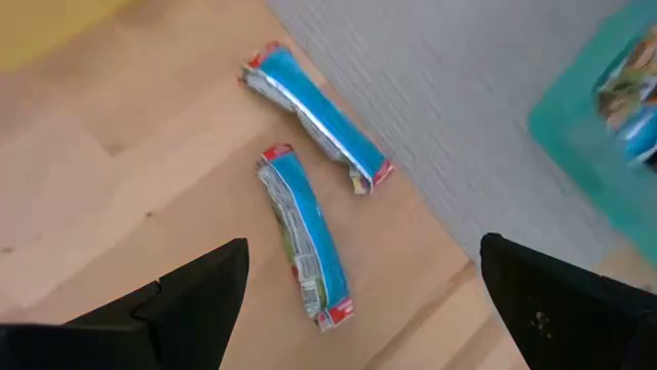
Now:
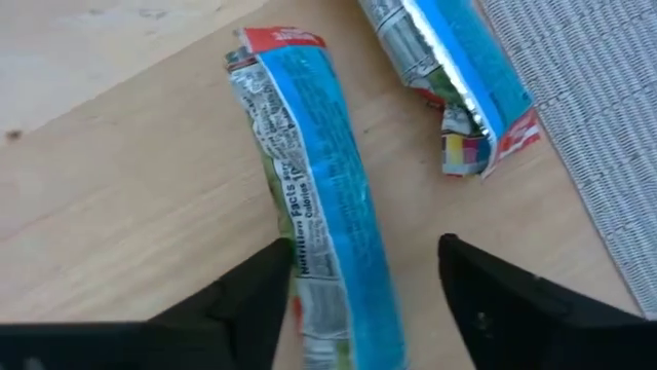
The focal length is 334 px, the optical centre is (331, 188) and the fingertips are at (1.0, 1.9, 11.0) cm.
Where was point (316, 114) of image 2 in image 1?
[296, 182]
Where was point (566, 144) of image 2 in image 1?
[406, 170]
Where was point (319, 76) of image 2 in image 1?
[294, 166]
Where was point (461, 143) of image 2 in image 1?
[359, 180]
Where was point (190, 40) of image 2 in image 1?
[224, 157]
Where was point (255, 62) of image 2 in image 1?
[267, 164]
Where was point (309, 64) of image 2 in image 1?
[289, 160]
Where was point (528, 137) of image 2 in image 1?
[389, 171]
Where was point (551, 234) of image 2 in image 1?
[409, 213]
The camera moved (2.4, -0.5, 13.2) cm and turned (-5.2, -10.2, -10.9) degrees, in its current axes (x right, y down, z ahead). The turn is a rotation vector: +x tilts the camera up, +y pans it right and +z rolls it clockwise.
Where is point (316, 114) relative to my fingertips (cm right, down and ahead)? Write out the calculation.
Same point in image 1: (296, 182)
Lens distortion: small
With the camera's turn undone = (296, 182) rotated by (5.2, 10.2, 10.9) degrees = (360, 151)
Disparity in x = 360 - 316 = 44 px
Pixels from centre = 360 - 331 = 29 px
Depth = (focal length * move right - pixels from centre * move ahead) / disparity = (334 * 2.4 - 29 * 13.2) / 44 = (801.6 - 382.8) / 44 = 418.8 / 44 = 9.5 cm
Right of the camera = (x - centre x) * depth / focal length = (316 - 331) * 9.5 / 334 = -0.4 cm
Down from the camera = (y - centre y) * depth / focal length = (114 - 188) * 9.5 / 334 = -2.1 cm
From the fingertips = (right, down, depth) - fingertips = (-0.4, -2.1, 9.5) - (1.0, 1.9, 11.0) = (-1.4, -4.0, -1.5) cm
Between the fingers? no
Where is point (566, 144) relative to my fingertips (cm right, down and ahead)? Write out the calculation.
Same point in image 1: (406, 170)
Lens distortion: small
With the camera's turn undone = (406, 170) rotated by (5.2, 10.2, 10.9) degrees = (478, 159)
Disparity in x = 478 - 566 = -88 px
Pixels from centre = 478 - 331 = 147 px
Depth = (focal length * move right - pixels from centre * move ahead) / disparity = (334 * 2.4 - 147 * 13.2) / (-88) = (801.6 - 1940.4) / (-88) = -1138.8 / (-88) = 12.9 cm
Right of the camera ≈ 9.2 cm
Down from the camera ≈ -1.7 cm
From the fingertips = (right, down, depth) - fingertips = (9.2, -1.7, 12.9) - (1.0, 1.9, 11.0) = (8.2, -3.6, 1.9) cm
Between the fingers? no
